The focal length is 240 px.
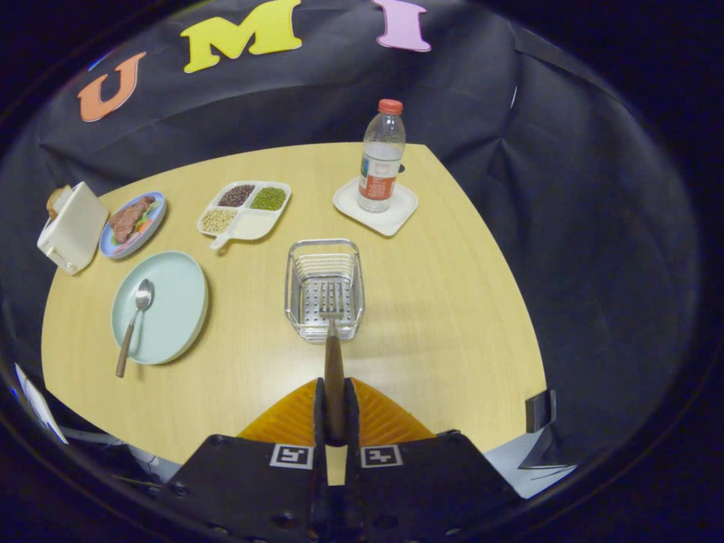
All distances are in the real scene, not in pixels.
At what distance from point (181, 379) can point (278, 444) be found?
0.947ft

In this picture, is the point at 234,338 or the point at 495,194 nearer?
the point at 234,338

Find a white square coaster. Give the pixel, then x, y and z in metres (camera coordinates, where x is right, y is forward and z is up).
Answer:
(397, 216), at (0.062, 0.412, 0.111)

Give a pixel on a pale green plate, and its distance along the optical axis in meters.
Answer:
[173,298], 0.292 meters

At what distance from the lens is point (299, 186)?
1.494 ft

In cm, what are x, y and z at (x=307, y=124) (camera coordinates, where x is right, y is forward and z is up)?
(-15.1, 58.2, 50.4)

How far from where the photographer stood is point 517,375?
0.260m

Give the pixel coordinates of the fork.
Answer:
[330, 331]

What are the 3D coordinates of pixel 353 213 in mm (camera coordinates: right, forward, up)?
(-14, 409, 116)

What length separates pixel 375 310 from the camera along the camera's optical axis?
31.9 cm

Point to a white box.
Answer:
(72, 227)

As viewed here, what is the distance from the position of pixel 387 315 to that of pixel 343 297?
0.064 metres

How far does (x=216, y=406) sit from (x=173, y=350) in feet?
0.366

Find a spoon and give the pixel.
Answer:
(134,320)

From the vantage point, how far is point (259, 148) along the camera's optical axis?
0.614 m

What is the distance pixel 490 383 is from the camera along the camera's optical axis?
10.05 inches

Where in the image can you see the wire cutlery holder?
(324, 252)

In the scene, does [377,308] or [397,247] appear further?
[397,247]

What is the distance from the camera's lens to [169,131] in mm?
429

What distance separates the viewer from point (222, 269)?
0.338 m

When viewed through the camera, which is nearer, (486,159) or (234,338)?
(234,338)

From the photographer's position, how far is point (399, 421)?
0.283 feet

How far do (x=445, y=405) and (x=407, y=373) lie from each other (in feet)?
0.230
